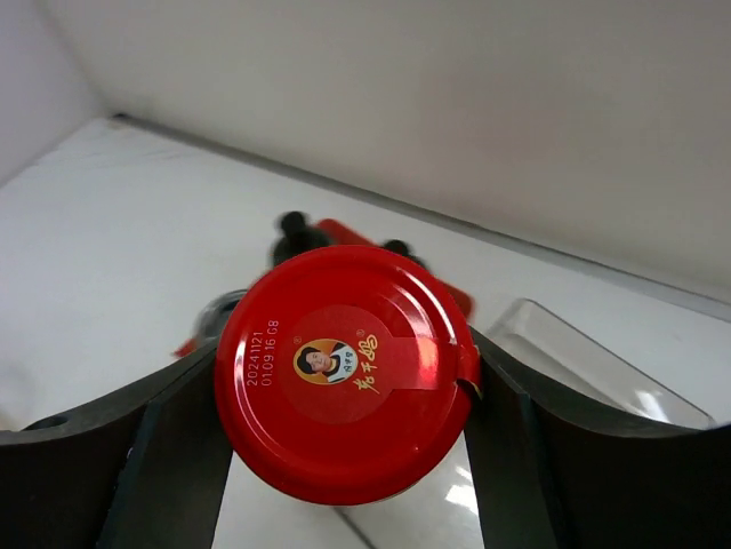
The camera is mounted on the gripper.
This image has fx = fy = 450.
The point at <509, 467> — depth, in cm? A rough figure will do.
9

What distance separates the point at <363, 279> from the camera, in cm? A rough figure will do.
12

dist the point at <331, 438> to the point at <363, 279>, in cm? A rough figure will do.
4

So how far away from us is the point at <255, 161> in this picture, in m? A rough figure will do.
0.62

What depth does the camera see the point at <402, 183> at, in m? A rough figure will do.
0.53

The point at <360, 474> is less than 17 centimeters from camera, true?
Yes

